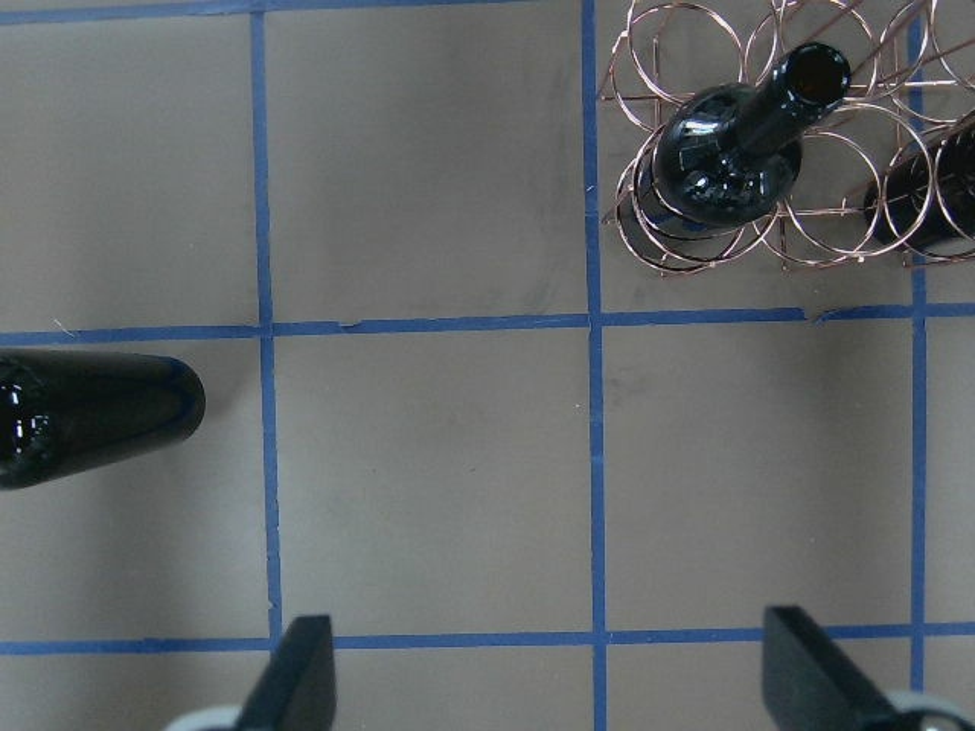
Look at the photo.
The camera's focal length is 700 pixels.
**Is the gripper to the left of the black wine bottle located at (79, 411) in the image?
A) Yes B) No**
B)

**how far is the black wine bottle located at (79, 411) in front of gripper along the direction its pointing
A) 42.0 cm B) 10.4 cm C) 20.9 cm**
C)

